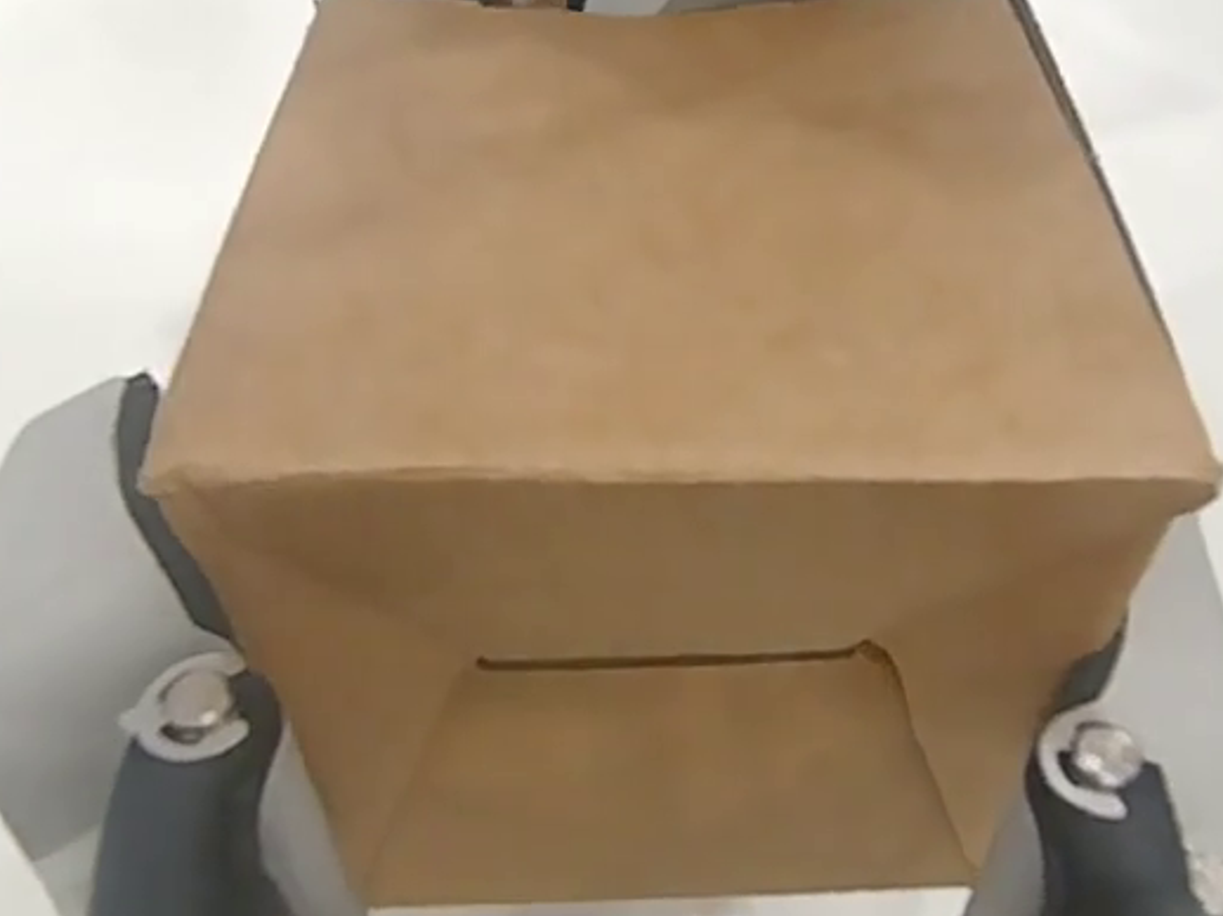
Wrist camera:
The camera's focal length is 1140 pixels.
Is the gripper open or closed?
Open, with its fingers spread apart.
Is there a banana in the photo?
No, there is no banana in view.
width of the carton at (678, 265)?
0.081 m.
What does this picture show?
A brown cardboard box or paper container sits between two grey and dark gripper fingers, against a plain white background.
